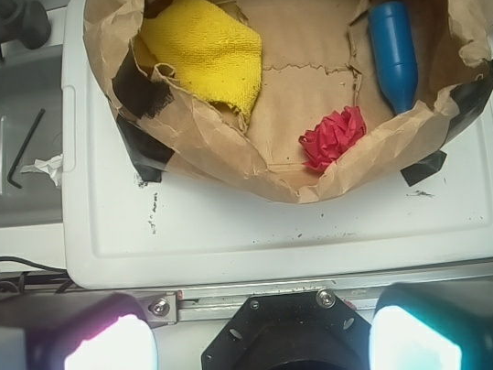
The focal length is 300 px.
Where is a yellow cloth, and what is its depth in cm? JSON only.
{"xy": [207, 48], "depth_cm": 24.7}
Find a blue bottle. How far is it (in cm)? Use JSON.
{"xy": [394, 55], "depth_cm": 23.6}
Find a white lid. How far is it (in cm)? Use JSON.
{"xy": [274, 238], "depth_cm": 25.4}
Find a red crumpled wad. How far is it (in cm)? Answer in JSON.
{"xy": [334, 136], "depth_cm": 21.8}
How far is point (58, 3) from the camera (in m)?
0.283
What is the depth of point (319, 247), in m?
0.251
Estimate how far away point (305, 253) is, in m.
0.251
